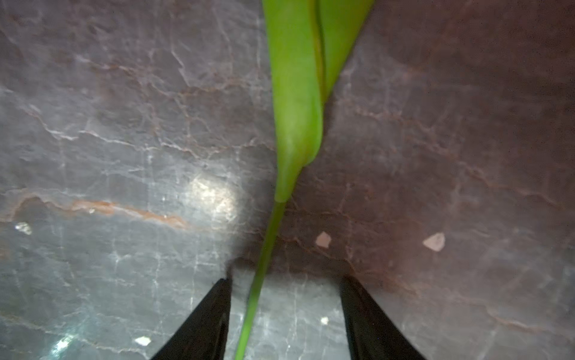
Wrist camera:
- Project the fingertip-to-stem located at column 264, row 264 vector onto the approach axis: how long is it? In mm, please.
- 5 mm.
- What vertical jog, in the gripper frame, puts the fingertips in line with the stem located at column 264, row 264? In mm, please.
- Up: 10 mm.
